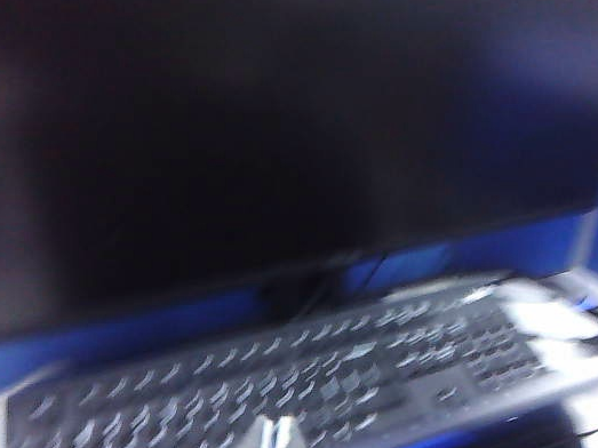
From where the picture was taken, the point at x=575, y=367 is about 49.8 cm away.
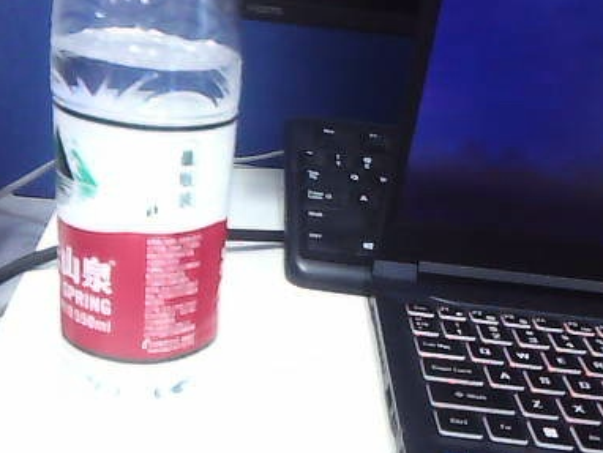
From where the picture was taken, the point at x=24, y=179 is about 55.6 cm away.
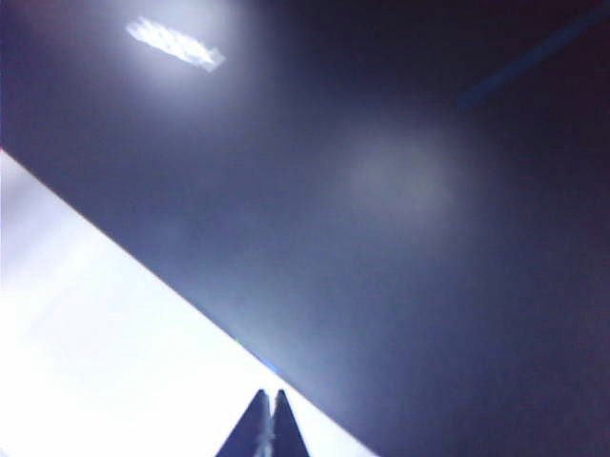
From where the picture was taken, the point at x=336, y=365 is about 10.1 cm away.
